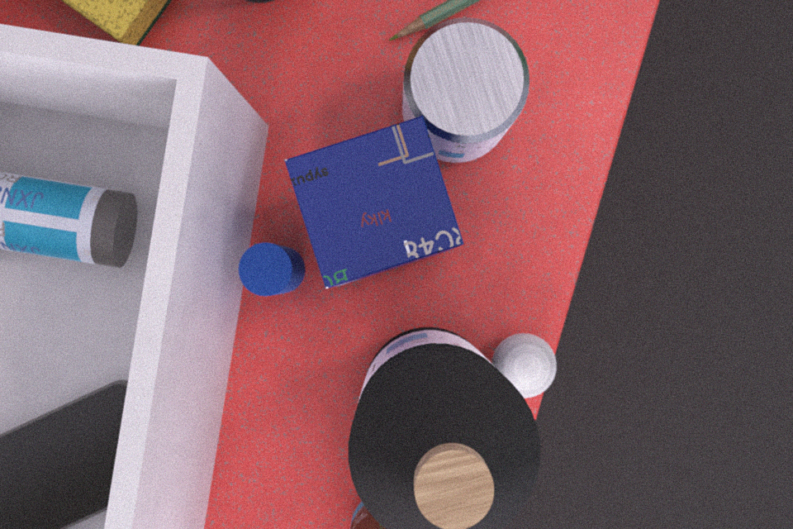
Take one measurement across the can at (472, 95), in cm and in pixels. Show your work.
True size ≈ 7.4 cm
Edge pixels: (421, 36), (505, 133)
Size in pixels = √((505 - 421)² + (133 - 36)²) = 128 px
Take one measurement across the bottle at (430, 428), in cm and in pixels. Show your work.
True size ≈ 8.4 cm
Edge pixels: (351, 428), (537, 428)
Size in pixels = 537 - 351 = 186 px
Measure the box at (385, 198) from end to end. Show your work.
True size ≈ 7.2 cm
Edge pixels: (306, 224), (442, 180)
Size in pixels = √((442 - 306)² + (224 - 180)²) = 143 px
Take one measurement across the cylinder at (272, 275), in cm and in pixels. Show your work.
True size ≈ 3.0 cm
Edge pixels: (272, 244), (272, 294)
Size in pixels = 294 - 244 = 50 px
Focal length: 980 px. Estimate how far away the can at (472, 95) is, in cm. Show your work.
Distance = focal length · true size / size in pixels = 980 · 7.4 / 128 = 56.7 cm
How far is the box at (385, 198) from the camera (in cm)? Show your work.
Distance = focal length · true size / size in pixels = 980 · 7.2 / 143 = 49.3 cm
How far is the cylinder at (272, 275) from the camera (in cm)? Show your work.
Distance = focal length · true size / size in pixels = 980 · 3.0 / 50 = 58.8 cm
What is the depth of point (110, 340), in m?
0.678
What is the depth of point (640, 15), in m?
0.682
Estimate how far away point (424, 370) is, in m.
0.439
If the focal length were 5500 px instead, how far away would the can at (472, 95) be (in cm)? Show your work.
Distance = focal length · true size / size in pixels = 5500 · 7.4 / 128 = 318.0 cm
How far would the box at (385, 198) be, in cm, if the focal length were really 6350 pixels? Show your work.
Distance = focal length · true size / size in pixels = 6350 · 7.2 / 143 = 319.7 cm
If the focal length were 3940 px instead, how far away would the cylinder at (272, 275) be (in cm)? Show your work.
Distance = focal length · true size / size in pixels = 3940 · 3.0 / 50 = 236.4 cm
